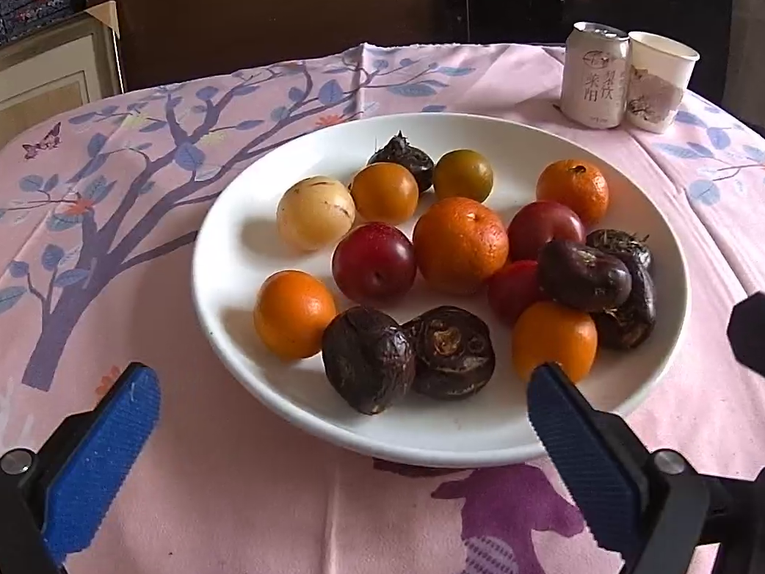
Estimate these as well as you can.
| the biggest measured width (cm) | 4.5 |
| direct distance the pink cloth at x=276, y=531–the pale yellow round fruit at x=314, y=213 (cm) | 15.2 |
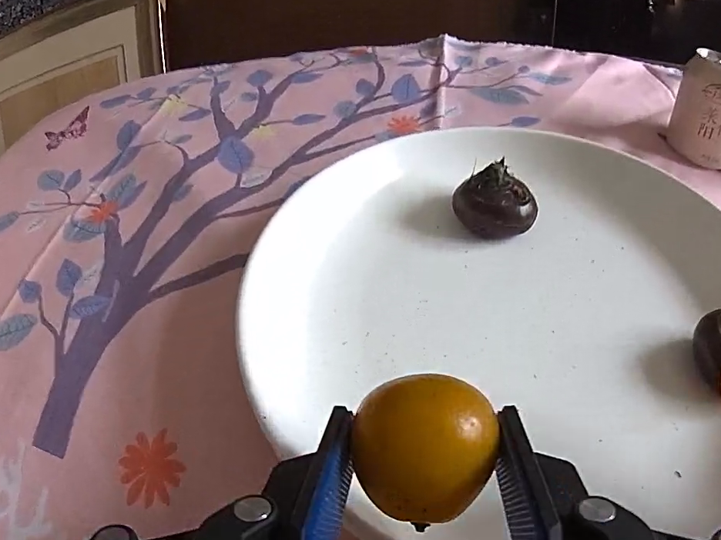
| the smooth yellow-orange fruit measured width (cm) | 3.4 |
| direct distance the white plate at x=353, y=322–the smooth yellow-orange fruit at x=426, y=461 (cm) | 11.1 |
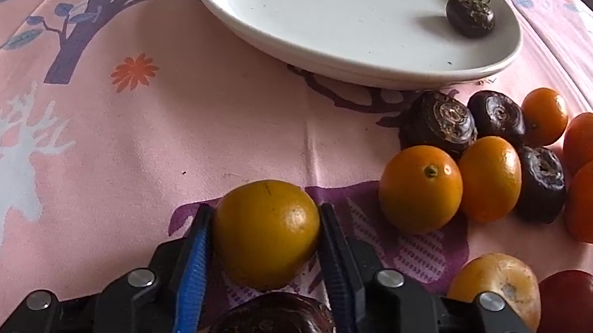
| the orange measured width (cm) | 3.3 |
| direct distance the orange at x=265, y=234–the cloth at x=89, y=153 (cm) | 11.8 |
